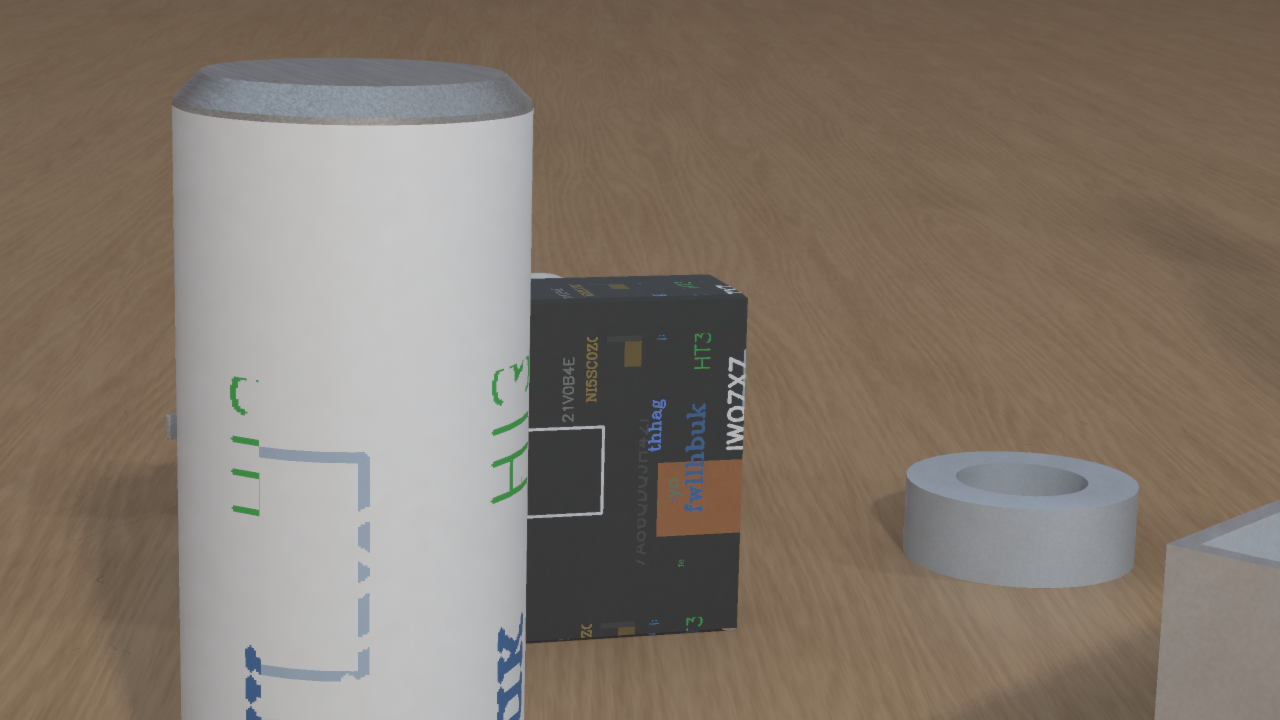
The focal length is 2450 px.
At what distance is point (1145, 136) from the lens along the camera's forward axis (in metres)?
1.510

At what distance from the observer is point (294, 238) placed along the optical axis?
1.118 ft

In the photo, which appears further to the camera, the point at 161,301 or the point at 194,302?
the point at 161,301

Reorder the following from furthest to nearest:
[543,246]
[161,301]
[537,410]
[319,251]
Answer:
[543,246], [161,301], [537,410], [319,251]

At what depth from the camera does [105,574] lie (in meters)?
0.566

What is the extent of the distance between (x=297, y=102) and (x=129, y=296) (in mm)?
586

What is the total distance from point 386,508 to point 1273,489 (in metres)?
0.382

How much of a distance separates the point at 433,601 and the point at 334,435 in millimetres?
29

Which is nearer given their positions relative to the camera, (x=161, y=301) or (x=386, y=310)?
(x=386, y=310)

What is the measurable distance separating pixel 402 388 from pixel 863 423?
40.0 cm

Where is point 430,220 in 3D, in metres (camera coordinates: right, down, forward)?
(-0.029, -0.020, 0.343)

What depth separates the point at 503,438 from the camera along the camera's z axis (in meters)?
0.361

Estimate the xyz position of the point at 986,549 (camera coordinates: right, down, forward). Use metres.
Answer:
(0.081, 0.044, 0.574)

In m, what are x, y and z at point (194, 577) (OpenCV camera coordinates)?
(-0.066, 0.032, 0.362)

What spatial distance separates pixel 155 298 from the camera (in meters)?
0.904

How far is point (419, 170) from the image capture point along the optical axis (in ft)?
1.119

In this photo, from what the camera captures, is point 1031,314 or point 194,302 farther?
point 1031,314

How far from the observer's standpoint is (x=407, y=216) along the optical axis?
34.2 cm

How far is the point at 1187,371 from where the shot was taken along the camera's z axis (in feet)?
2.689

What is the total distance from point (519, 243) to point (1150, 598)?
0.850ft

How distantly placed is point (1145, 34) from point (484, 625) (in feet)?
6.950

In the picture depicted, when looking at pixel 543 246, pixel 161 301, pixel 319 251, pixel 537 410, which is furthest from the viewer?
pixel 543 246

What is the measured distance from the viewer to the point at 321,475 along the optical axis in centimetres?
34.7
